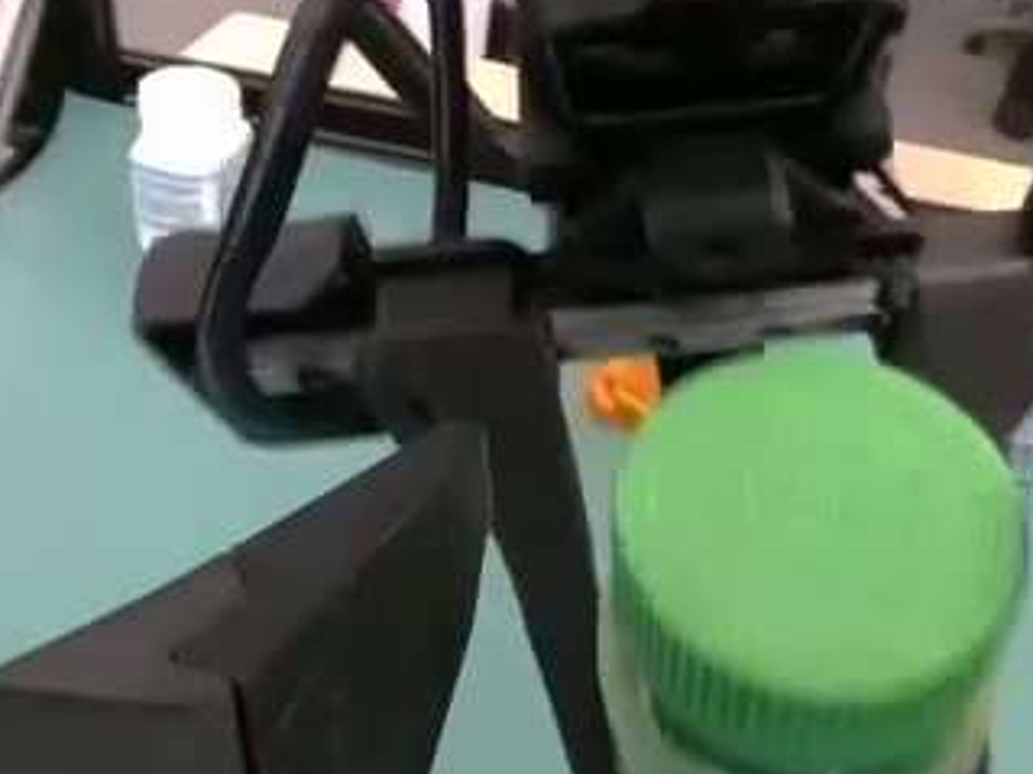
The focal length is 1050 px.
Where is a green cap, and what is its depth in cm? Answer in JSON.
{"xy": [824, 535], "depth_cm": 9.4}
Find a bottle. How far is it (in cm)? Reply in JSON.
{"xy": [189, 147], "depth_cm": 43.1}
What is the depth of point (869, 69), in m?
0.151
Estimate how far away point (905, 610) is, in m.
0.089
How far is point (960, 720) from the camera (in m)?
0.092
